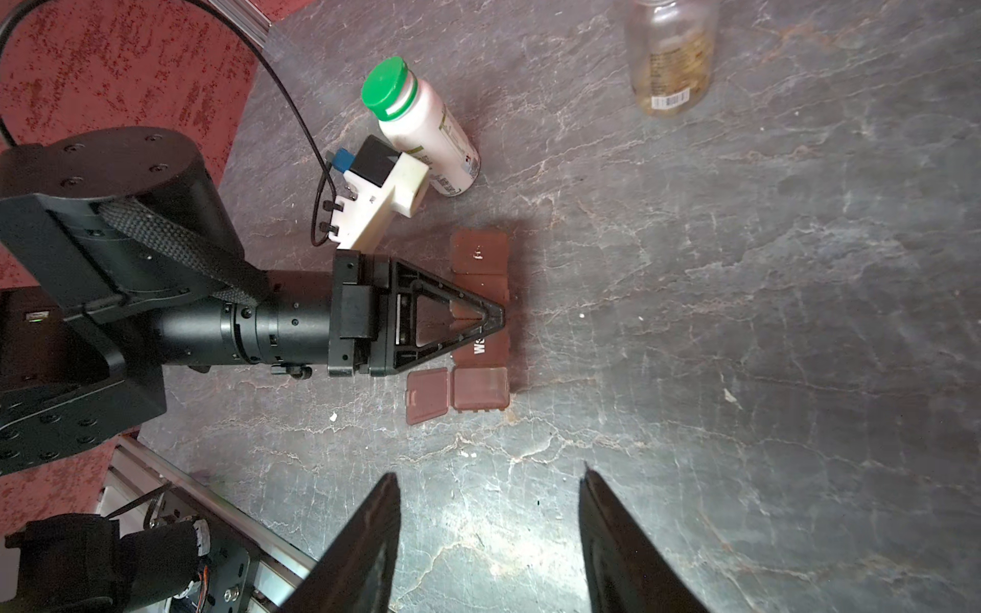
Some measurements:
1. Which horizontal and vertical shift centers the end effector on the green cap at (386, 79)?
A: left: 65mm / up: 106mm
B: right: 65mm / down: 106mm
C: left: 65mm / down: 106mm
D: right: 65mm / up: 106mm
A
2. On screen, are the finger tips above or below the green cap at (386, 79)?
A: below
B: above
A
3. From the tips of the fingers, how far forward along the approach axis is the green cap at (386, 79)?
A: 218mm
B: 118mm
A
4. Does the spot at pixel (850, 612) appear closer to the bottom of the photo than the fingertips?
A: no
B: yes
B
